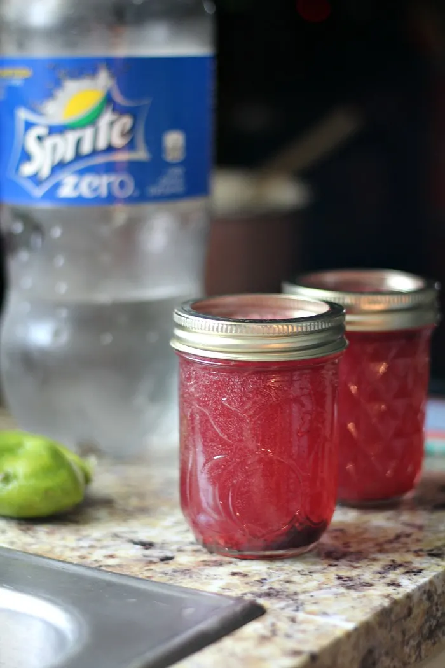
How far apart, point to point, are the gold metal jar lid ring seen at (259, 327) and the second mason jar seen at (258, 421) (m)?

0.040

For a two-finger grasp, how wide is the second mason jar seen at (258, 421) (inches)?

2.6

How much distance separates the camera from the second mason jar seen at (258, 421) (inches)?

26.0

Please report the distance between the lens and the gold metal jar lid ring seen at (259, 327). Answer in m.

0.650

